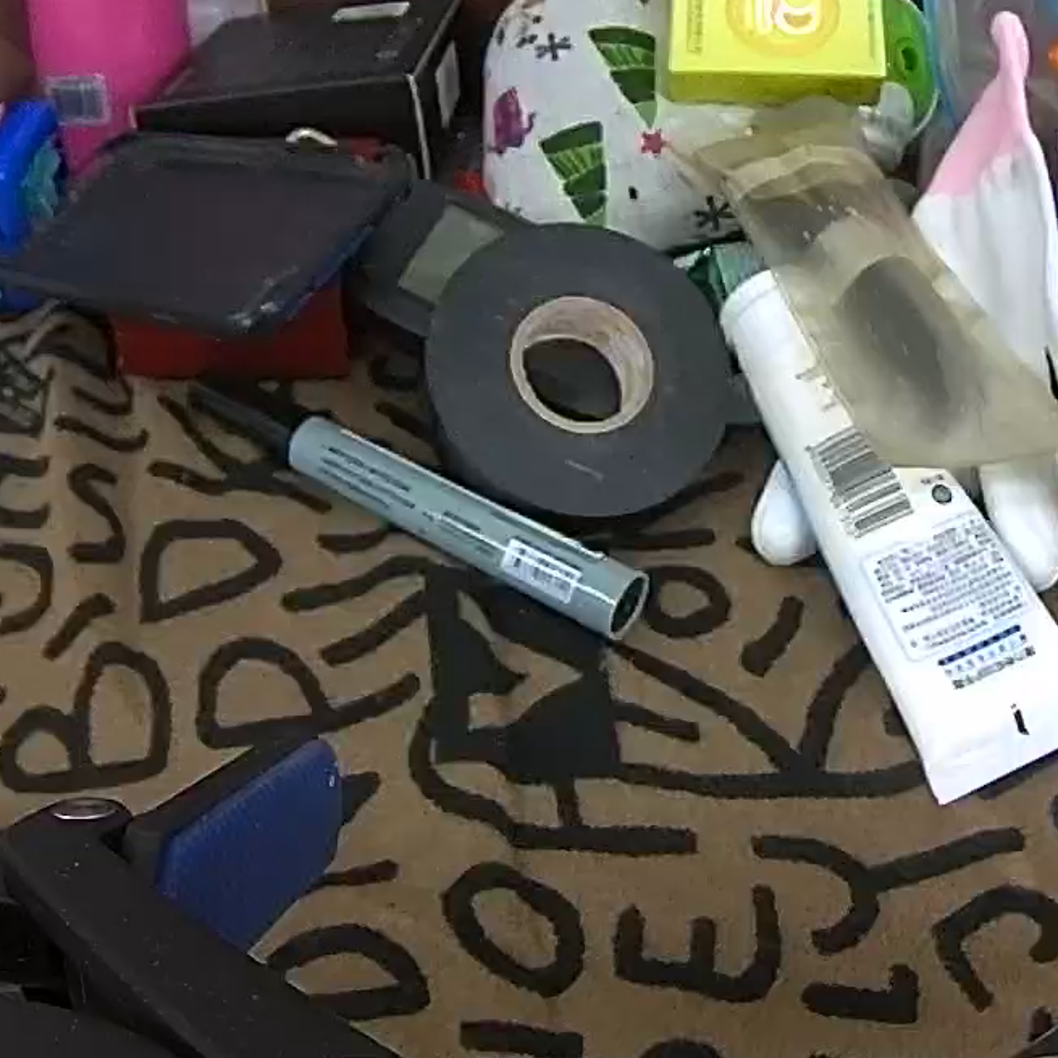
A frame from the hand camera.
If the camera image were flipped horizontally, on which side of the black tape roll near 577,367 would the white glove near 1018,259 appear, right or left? left
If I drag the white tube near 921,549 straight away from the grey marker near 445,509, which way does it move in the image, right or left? right
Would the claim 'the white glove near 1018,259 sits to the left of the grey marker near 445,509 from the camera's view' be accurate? no
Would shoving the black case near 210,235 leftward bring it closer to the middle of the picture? no
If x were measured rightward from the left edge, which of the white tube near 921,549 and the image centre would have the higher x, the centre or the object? the object
